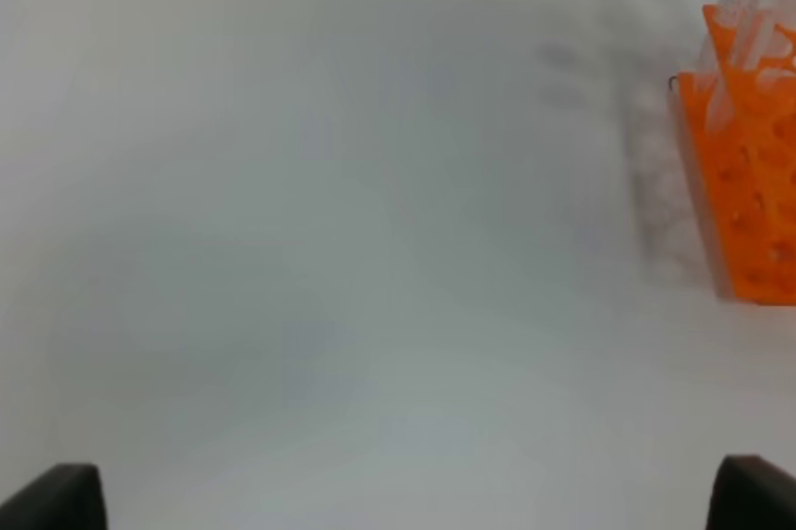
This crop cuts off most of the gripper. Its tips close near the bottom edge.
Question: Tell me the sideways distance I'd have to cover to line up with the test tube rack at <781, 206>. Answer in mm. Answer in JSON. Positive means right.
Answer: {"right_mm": 196}

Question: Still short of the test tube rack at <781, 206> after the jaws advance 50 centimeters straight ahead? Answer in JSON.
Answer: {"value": false}

